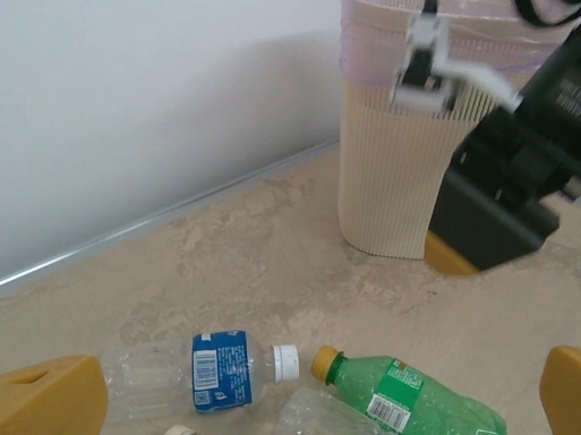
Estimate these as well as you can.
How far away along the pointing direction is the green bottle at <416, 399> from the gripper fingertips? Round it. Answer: 17 cm.
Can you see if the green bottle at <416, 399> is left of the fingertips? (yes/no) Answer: No.
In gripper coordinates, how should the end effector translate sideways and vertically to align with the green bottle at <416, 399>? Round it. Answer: Right 8 cm and down 21 cm.
